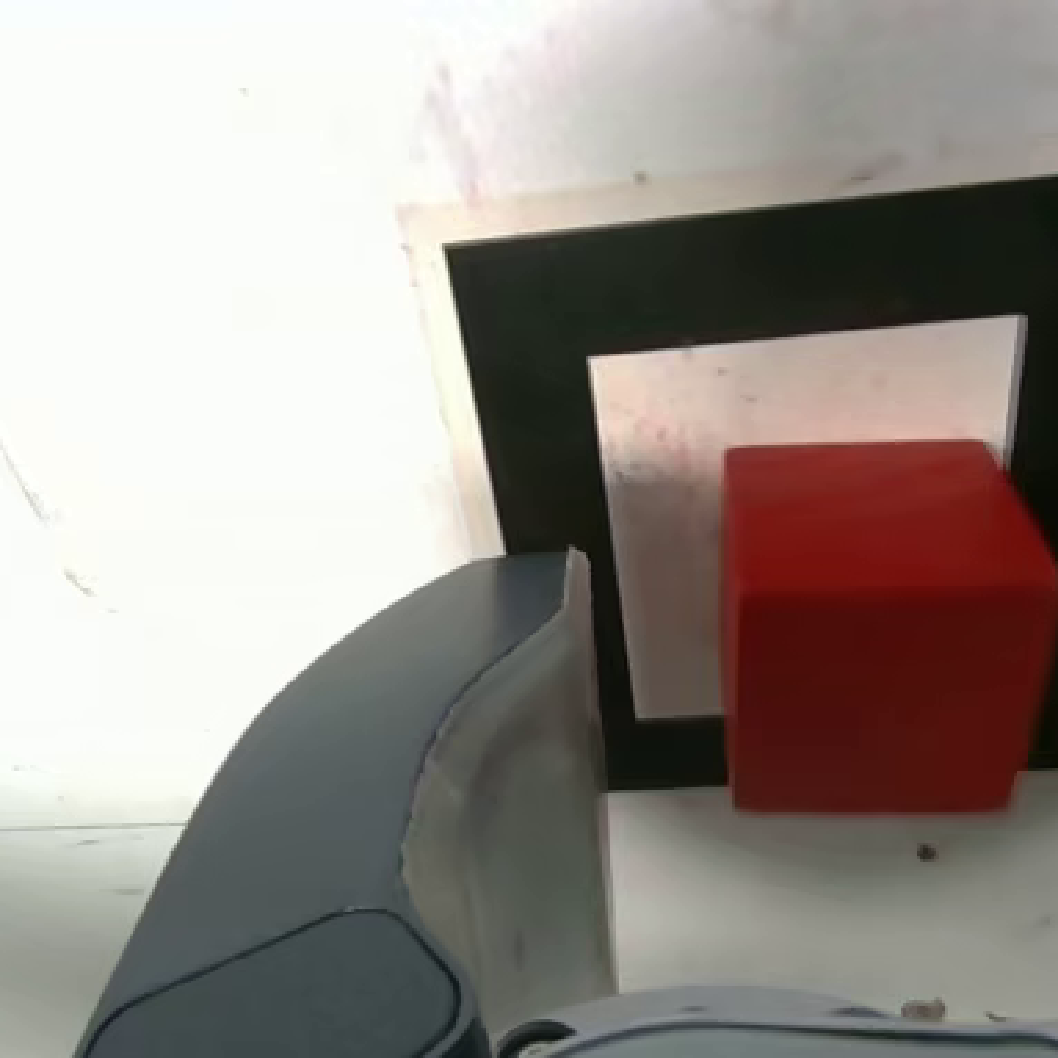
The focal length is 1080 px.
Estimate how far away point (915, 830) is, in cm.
21.3
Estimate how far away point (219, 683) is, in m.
0.202
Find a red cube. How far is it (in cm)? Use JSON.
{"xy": [890, 573], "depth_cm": 13.5}
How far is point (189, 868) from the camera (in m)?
0.081
